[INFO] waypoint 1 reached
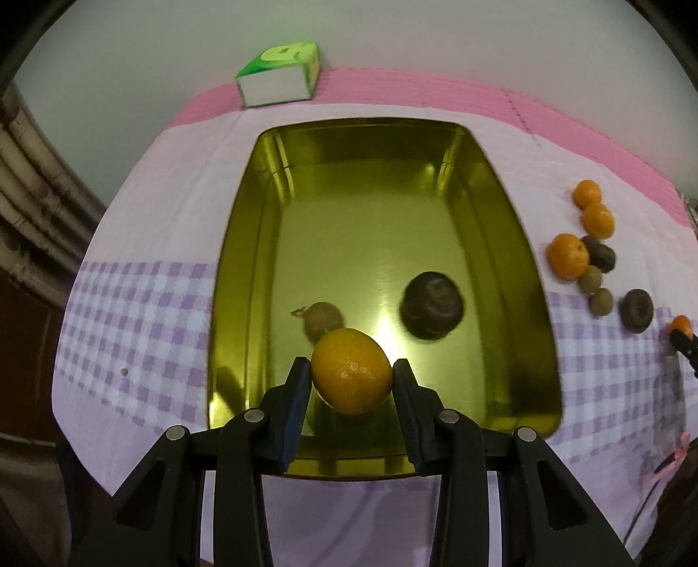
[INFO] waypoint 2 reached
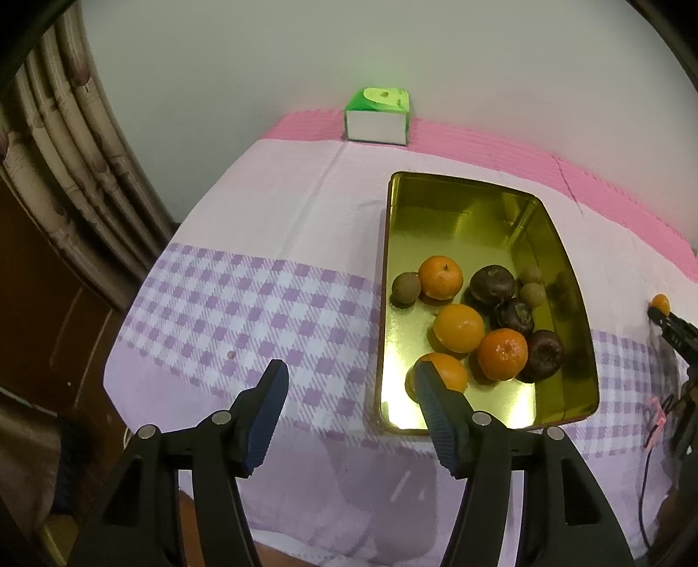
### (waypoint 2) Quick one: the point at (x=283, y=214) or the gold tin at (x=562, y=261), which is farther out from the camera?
The farther one is the point at (x=283, y=214).

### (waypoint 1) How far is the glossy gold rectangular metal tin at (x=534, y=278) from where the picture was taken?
About 0.124 metres.

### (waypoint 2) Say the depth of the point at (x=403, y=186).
Its depth is about 0.257 metres.

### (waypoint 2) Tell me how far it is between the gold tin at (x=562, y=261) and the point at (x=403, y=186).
Estimated: 0.178 metres.

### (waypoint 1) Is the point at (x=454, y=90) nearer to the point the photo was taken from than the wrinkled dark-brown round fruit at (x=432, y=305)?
Nope

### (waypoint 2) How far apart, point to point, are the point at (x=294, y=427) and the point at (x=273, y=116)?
0.591 metres or so.

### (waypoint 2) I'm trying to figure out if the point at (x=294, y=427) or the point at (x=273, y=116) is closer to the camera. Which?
The point at (x=294, y=427) is closer to the camera.

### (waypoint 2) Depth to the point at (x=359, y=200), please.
That's 0.292 metres.

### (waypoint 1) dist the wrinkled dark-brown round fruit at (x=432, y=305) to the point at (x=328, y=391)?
Straight line: 0.074 metres.

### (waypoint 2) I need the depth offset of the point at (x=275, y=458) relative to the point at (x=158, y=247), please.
That's about -0.712 metres.

